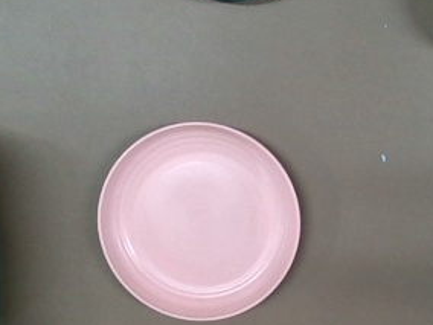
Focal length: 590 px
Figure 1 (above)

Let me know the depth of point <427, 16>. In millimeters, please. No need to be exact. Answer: 563 mm
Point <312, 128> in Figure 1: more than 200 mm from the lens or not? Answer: yes
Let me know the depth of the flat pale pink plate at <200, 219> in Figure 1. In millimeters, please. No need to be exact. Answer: 601 mm
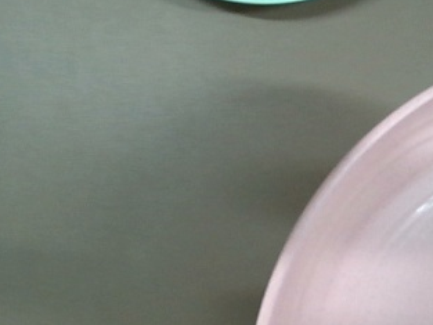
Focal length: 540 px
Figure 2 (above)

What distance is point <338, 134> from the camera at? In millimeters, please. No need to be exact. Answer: 295 mm
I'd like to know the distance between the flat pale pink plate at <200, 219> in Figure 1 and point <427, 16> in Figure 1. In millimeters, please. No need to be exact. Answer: 296 mm
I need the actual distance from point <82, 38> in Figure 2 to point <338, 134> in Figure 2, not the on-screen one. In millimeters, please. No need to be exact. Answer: 149 mm
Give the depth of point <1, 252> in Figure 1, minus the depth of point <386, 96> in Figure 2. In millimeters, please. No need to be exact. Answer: 336 mm
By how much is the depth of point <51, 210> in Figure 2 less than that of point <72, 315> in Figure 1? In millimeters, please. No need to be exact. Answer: 313 mm
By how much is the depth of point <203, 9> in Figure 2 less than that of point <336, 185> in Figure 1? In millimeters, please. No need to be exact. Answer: 288 mm
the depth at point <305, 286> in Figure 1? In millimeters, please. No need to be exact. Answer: 600 mm
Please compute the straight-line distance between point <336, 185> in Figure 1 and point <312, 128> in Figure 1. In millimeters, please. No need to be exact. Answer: 61 mm
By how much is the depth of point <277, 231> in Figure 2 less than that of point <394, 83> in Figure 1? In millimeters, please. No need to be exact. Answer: 270 mm
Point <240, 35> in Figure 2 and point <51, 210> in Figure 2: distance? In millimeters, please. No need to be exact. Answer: 144 mm
